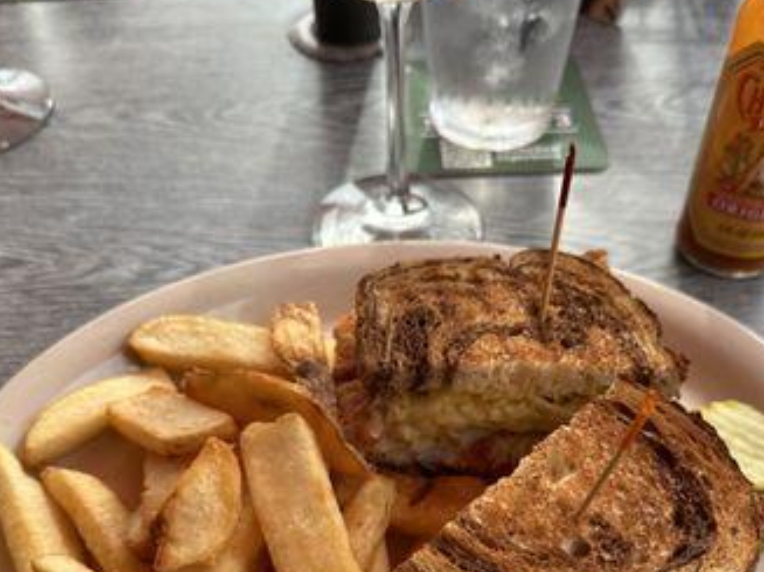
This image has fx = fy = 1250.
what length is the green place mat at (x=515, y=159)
9.4 cm.
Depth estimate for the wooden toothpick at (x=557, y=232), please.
Close to 42.0 cm.
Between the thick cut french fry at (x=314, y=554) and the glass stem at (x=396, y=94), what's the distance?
I'd say 22.6 cm.
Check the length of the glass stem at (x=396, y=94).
Approximately 8.3 cm.
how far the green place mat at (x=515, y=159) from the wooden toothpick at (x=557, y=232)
About 19.4 cm, straight-line.
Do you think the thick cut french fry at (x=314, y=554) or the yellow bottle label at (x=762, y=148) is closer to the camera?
The closer one is the thick cut french fry.
